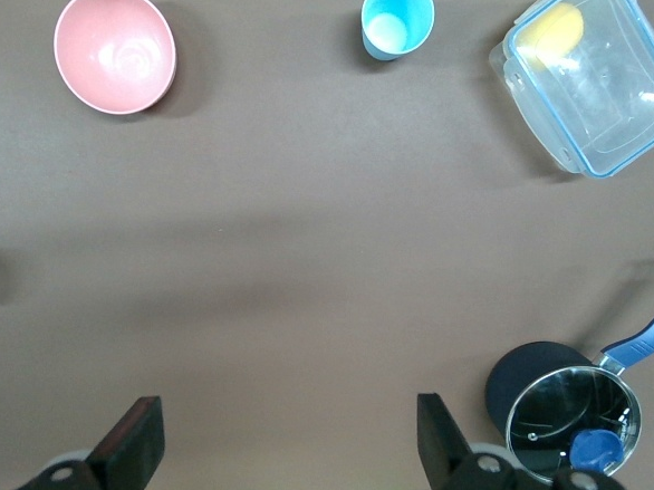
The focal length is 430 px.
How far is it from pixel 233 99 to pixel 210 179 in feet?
0.34

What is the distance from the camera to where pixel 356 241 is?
1.888 feet

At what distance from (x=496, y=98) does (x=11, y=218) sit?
0.65 metres

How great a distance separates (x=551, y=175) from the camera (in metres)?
0.56

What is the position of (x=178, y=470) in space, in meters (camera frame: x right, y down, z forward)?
(-0.224, 0.339, 0.643)

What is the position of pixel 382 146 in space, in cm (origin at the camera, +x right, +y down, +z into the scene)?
(7.0, -12.5, 55.1)

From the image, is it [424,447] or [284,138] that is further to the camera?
[284,138]

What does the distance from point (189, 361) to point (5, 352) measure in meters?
0.26

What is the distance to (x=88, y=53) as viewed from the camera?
500 millimetres

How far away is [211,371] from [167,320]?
0.09 m

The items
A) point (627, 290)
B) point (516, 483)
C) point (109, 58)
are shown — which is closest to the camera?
point (516, 483)

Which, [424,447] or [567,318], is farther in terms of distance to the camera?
[567,318]

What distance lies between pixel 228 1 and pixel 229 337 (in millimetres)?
432

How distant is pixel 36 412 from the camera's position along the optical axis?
62.0 centimetres

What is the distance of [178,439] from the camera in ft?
2.07

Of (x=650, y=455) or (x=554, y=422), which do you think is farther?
(x=650, y=455)

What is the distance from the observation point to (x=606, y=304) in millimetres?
599

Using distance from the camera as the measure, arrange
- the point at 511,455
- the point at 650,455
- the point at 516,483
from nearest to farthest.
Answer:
1. the point at 516,483
2. the point at 511,455
3. the point at 650,455

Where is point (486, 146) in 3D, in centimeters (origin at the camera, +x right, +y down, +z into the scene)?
(20.3, -12.6, 55.2)

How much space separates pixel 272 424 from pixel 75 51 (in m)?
0.55

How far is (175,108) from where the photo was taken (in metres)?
0.54

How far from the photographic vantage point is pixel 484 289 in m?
0.59

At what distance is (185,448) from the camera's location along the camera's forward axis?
0.64 meters
